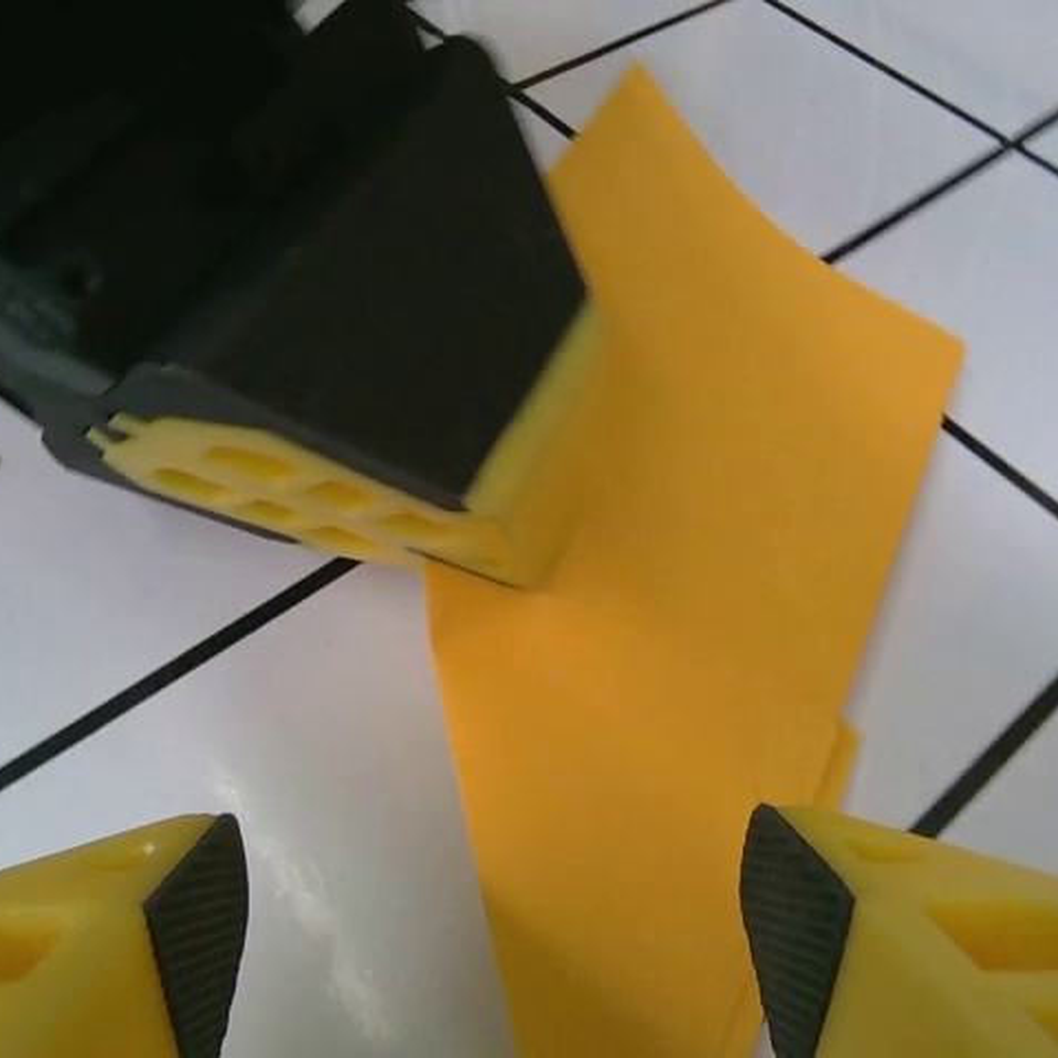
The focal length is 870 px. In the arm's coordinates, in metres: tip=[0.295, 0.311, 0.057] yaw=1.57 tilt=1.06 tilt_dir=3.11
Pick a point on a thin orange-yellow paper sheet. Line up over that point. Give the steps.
Thin orange-yellow paper sheet: at (638, 699)
Spot straight below the gripper: (477, 937)
Error right in the picture ≈ 0.028 m
Error up in the picture ≈ 0.039 m
Picture right, in the arm's axes = (cos(yaw), sin(yaw)) = (cos(1.57), sin(1.57)) = (0.001, 1.000)
Picture up, in the arm's axes = (-sin(yaw), cos(yaw)) = (-1.000, 0.001)
Move = error right × picture right + error up × picture up = 0.028 × (0.001, 1.000) + 0.039 × (-1.000, 0.001) = (-0.039, 0.028) m
New position = tip + move = (0.295, 0.311) + (-0.039, 0.028) = (0.256, 0.339) m
Distance to move = √((-0.039)² + 0.028²) = 0.048 m
Lined up to begin with (within 0.02 m)? 0.048 ≥ 0.02, so no
